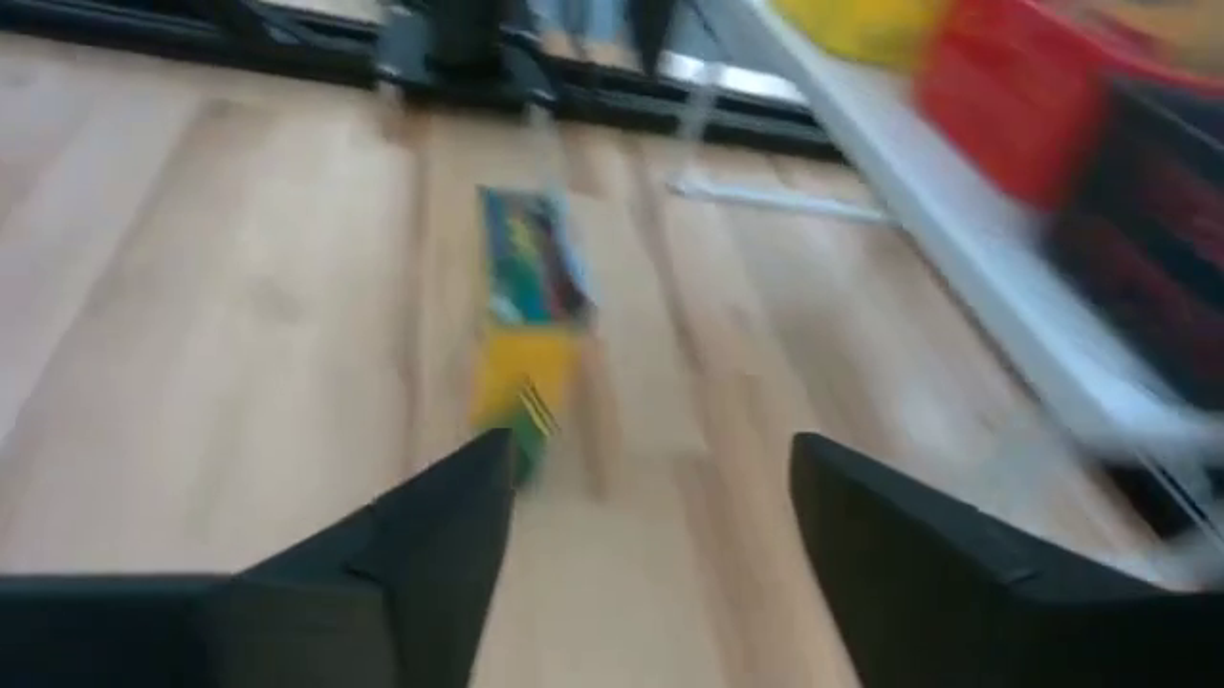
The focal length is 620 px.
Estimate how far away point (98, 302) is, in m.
0.264
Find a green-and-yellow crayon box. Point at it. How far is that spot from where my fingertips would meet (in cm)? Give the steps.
Where the fingertips would meet: pixel (667, 454), depth ≈ 10.9 cm
Green-and-yellow crayon box: pixel (538, 314), depth ≈ 18.5 cm
Forward = object depth - fingertip depth = 18.5 - 10.9 = 7.6 cm
Right of the fingertips ≈ -3.1 cm
Down from the fingertips ≈ -2.9 cm
Total distance = sqrt(forward^2 + right^2 + down^2) = sqrt(7.6^2 + (-3.1)^2 + (-2.9)^2) = 8.7 cm
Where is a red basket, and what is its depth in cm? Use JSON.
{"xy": [1014, 88], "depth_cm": 23.2}
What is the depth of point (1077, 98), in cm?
20.6
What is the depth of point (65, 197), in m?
0.299
